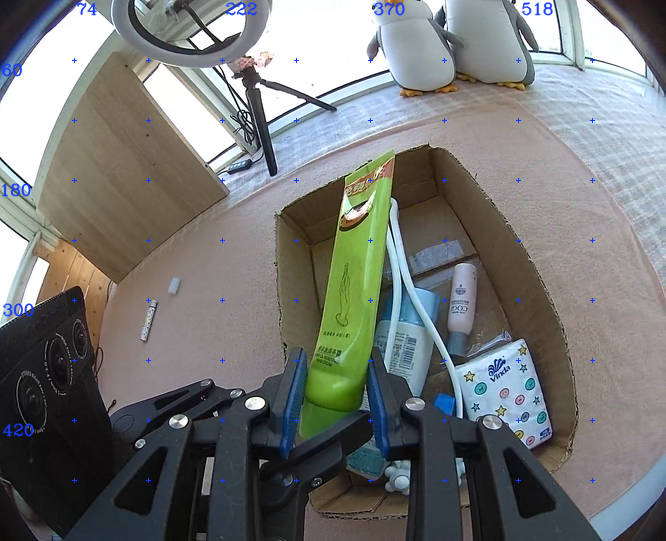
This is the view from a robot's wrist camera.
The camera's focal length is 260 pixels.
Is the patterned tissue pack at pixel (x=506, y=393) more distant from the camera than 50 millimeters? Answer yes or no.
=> yes
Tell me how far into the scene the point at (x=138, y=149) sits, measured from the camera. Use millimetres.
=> 327 millimeters
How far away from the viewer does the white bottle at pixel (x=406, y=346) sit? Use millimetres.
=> 166 millimeters
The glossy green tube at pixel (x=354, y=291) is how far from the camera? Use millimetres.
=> 114 millimeters
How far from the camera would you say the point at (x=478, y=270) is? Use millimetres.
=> 194 millimeters
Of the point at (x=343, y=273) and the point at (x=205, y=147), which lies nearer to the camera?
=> the point at (x=343, y=273)
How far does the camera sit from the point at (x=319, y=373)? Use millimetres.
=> 111 millimeters
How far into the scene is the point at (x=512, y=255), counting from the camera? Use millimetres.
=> 142 millimeters
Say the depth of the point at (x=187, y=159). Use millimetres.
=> 370 millimeters
